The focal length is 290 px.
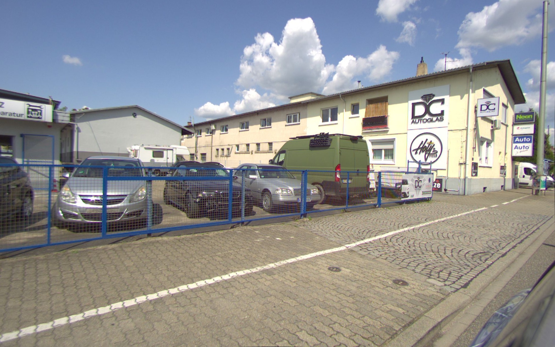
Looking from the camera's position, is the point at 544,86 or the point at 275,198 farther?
the point at 544,86

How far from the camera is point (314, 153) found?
11.0m

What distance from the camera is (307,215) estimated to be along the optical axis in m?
8.13

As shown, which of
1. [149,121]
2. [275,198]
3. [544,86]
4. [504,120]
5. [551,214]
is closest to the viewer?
[275,198]

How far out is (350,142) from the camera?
10556 mm

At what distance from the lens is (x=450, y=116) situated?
57.6 ft

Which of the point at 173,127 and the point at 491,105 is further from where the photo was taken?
the point at 173,127

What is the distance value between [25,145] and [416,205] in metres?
15.2

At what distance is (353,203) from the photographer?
36.6 ft

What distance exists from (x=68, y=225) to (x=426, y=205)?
1141 centimetres

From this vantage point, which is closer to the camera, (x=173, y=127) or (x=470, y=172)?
(x=470, y=172)

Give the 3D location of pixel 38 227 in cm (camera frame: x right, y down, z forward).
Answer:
(-467, 109, 571)

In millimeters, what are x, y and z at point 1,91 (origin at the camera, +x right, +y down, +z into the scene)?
(-53917, -14941, 56765)

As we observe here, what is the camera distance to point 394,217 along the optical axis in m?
8.27

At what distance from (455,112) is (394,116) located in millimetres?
3842

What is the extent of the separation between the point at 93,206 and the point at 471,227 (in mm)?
8592

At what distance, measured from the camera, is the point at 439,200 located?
43.5 ft

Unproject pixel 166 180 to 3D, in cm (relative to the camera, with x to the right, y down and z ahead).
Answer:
(-192, 18, 515)

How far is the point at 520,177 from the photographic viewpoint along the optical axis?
2530 cm

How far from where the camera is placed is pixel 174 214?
7538 mm

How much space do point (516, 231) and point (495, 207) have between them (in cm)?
534

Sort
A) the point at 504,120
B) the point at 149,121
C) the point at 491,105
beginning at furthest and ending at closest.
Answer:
the point at 149,121 → the point at 504,120 → the point at 491,105

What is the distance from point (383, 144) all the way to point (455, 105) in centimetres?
508
